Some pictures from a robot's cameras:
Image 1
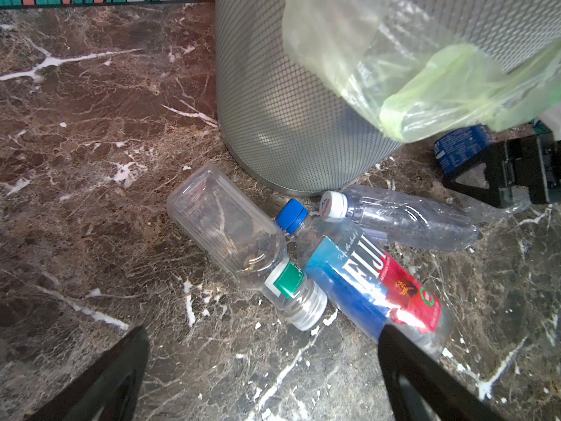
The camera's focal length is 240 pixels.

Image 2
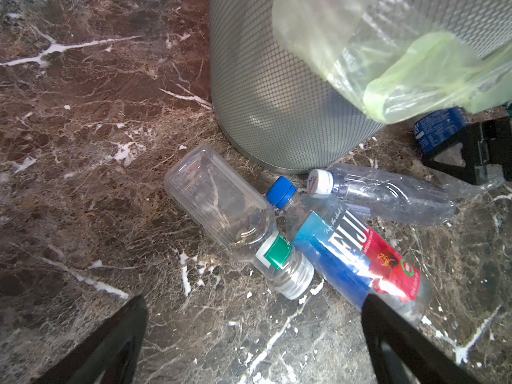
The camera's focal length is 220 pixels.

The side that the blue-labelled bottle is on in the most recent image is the right.
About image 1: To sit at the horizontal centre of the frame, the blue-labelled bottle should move left.
